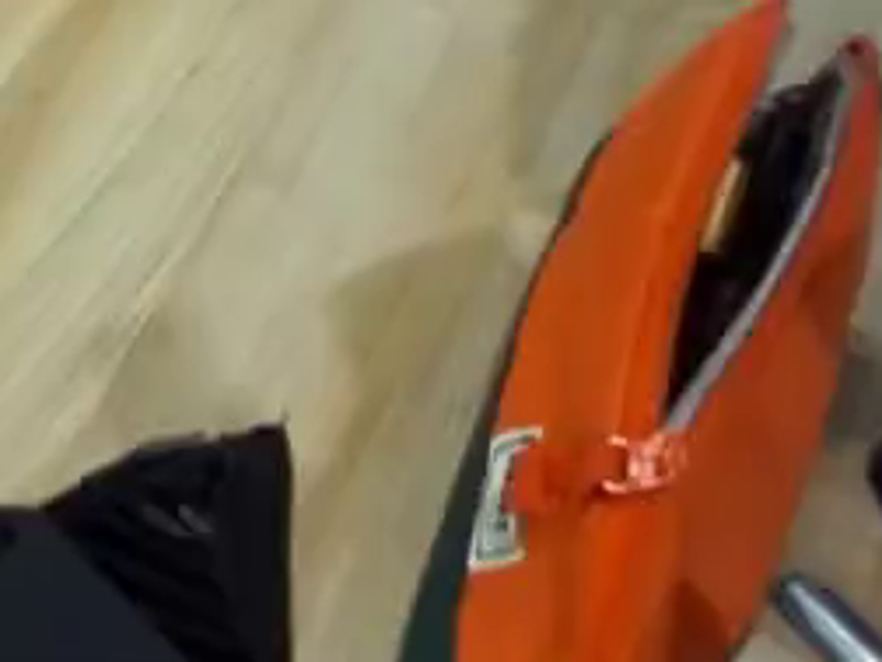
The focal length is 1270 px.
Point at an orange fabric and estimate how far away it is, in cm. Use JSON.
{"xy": [603, 618], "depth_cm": 27.5}
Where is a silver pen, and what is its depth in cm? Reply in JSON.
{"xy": [813, 611], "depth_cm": 35.0}
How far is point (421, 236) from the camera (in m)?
0.417
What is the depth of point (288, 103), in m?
0.443
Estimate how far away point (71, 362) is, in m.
0.395
